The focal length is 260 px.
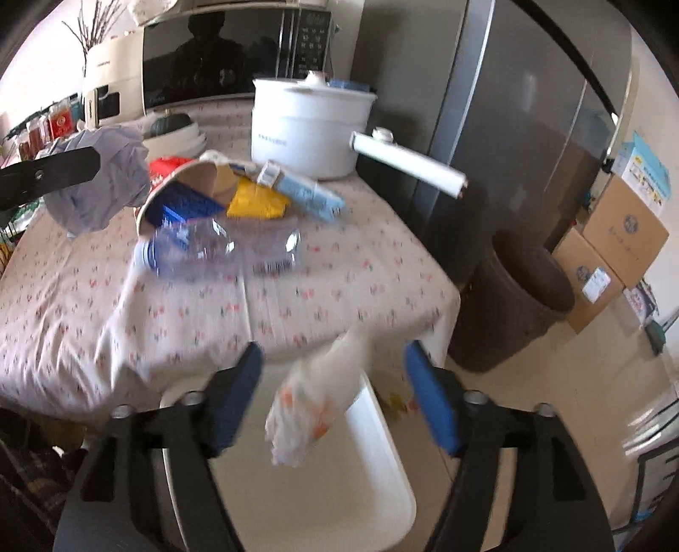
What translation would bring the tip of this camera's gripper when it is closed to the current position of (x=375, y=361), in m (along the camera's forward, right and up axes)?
(0.219, 0.057, -0.075)

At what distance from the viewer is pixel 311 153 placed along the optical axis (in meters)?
0.399

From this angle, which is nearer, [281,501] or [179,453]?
[179,453]

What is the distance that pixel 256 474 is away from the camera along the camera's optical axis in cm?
27.1

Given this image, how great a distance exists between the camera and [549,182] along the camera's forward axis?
51.4 cm

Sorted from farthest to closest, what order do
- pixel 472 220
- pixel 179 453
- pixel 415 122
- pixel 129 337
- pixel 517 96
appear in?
1. pixel 472 220
2. pixel 415 122
3. pixel 517 96
4. pixel 129 337
5. pixel 179 453

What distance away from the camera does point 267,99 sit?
13.63 inches

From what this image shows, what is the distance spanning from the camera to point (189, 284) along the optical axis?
24.0 cm

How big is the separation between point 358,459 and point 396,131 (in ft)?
2.142

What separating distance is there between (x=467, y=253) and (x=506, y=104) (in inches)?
15.78

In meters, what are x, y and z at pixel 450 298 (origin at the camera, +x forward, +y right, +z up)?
(0.292, 0.139, -0.021)

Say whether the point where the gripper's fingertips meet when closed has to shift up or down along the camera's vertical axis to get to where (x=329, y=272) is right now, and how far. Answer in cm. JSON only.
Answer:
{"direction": "up", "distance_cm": 4.6}

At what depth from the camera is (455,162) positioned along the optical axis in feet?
1.340

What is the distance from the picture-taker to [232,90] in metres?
0.465

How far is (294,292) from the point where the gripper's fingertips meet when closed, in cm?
13.7

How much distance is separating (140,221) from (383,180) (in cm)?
55.4

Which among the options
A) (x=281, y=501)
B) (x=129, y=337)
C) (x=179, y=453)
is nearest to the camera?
(x=179, y=453)

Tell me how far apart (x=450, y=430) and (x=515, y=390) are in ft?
2.285

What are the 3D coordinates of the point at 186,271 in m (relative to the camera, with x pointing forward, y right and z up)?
(0.244, -0.156, 0.009)

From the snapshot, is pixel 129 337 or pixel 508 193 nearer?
pixel 129 337

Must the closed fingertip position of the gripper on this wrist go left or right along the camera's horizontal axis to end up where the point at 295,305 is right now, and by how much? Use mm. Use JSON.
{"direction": "left", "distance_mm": 38}

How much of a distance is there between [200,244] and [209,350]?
4.06 inches

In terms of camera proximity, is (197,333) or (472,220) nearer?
(197,333)

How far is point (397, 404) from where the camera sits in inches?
15.47

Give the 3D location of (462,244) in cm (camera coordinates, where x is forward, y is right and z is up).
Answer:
(59.7, 32.3, 9.1)

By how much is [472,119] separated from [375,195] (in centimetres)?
23.4

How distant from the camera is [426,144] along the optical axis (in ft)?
1.489
